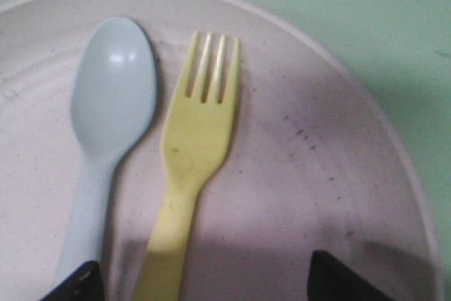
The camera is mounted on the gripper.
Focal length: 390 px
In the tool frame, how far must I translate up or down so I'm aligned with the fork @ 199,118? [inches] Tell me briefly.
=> It's 1.7 inches up in the gripper's frame.
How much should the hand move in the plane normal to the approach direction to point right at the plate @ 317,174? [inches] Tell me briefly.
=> Shift 1.6 inches right and 0.8 inches up.
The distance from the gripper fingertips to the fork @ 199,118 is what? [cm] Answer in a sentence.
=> Distance from the claw tips to the fork @ 199,118 is estimated at 6.0 centimeters.
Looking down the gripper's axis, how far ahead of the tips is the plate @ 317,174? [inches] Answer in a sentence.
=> Along the tool axis, the plate @ 317,174 sits beyond the tool tip by 1.5 inches.
